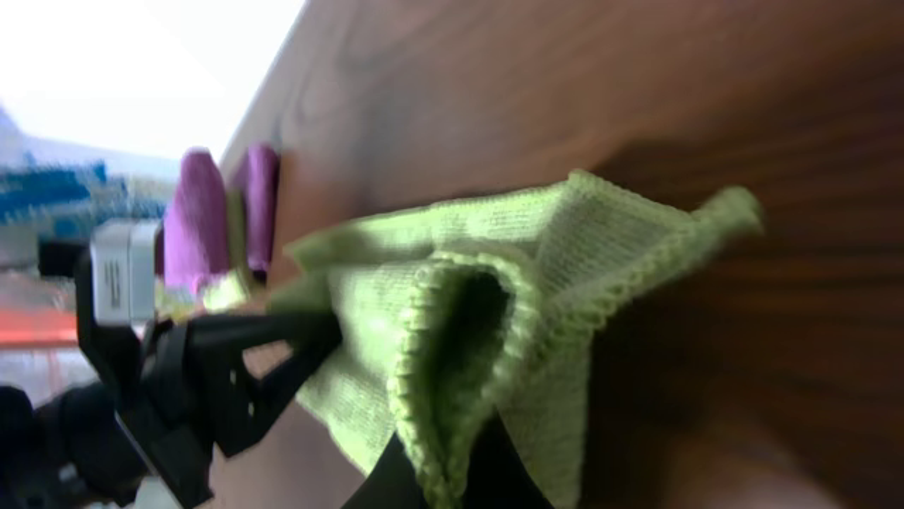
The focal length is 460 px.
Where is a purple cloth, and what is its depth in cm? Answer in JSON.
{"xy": [195, 231], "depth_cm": 42.8}
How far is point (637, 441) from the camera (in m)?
0.113
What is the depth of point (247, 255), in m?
0.459
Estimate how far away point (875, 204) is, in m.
0.078
